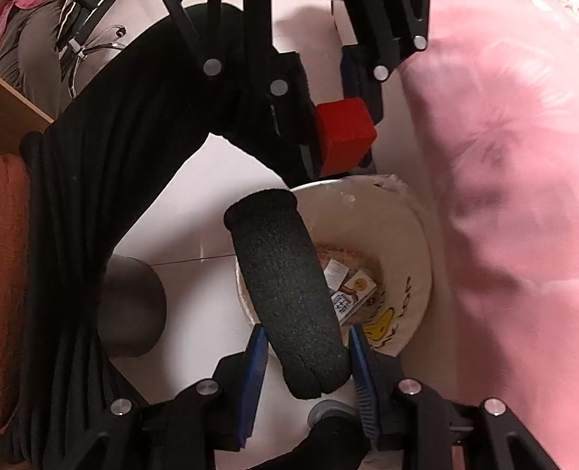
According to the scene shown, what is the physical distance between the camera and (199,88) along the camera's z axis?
283 millimetres

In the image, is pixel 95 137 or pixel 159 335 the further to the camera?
pixel 159 335

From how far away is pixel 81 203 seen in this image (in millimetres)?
251

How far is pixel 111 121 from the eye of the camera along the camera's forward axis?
9.62 inches

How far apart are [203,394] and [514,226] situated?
5.23 inches

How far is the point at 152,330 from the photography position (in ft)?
2.017

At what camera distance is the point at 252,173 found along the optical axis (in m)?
0.724

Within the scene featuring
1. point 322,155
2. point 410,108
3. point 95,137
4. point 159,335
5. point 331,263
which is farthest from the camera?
point 159,335

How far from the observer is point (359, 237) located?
0.521m

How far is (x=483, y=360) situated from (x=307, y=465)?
12.84 inches

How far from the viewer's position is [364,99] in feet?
0.376

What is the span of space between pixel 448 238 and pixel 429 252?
0.680ft

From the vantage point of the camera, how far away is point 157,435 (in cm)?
5.8

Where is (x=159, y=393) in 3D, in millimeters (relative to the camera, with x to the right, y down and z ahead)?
(-345, 397, 608)

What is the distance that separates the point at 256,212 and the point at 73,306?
0.941 feet

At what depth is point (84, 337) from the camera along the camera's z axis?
258 mm

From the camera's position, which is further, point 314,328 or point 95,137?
point 95,137

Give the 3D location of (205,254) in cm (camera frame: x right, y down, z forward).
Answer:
(-20.6, 4.4, 68.6)

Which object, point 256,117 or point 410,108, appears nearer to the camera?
point 410,108

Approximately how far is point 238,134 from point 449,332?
369 millimetres

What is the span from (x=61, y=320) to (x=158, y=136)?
227 mm

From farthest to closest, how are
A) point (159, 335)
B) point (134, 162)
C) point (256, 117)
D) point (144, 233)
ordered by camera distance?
point (144, 233)
point (159, 335)
point (256, 117)
point (134, 162)

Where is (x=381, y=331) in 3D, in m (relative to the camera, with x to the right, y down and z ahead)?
(0.145, 0.151, 0.420)
